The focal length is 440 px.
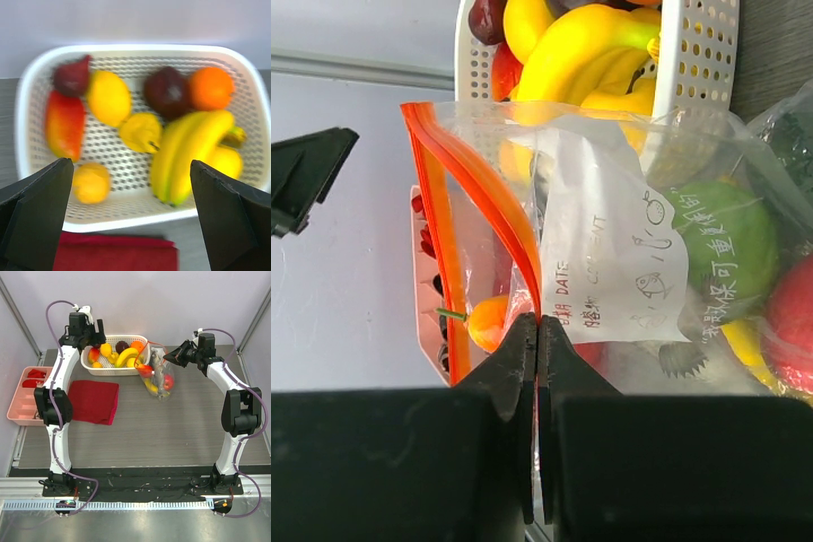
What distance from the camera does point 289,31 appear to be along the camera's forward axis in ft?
1.985

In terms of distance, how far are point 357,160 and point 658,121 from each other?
2.168 ft

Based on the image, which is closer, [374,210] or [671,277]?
[671,277]

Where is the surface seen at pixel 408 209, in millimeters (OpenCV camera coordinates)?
(-244, -113, 816)

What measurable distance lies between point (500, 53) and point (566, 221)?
0.399 m

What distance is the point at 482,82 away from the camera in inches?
20.66

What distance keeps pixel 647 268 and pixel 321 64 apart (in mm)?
738

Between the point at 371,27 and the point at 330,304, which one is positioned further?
the point at 330,304

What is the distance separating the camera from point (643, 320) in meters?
0.172

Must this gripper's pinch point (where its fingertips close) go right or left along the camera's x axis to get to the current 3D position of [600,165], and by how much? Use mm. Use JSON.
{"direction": "right", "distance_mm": 23}

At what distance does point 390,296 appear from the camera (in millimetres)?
828

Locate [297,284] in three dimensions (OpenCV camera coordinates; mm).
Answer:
(-416, 22, 753)

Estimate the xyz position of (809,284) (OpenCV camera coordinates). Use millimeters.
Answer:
(134, 7, 218)

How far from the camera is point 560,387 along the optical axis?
8.4 centimetres

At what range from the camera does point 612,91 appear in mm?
309

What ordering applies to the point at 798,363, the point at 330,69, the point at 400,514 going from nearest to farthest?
the point at 400,514, the point at 798,363, the point at 330,69

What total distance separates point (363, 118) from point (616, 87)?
582mm

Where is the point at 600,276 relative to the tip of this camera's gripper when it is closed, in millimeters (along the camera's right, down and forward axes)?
(22, -16, 13)

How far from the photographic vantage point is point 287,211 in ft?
1.101

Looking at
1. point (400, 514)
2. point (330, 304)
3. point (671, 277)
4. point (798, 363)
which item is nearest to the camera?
point (400, 514)

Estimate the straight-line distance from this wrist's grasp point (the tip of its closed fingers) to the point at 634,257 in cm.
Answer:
4.5

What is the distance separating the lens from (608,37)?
282 millimetres

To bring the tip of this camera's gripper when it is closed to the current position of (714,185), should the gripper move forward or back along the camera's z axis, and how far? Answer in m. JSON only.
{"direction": "forward", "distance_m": 0.073}

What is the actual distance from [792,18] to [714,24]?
4.5cm

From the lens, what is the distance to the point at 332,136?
342 millimetres

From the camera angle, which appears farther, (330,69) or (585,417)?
(330,69)

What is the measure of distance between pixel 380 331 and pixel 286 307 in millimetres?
161
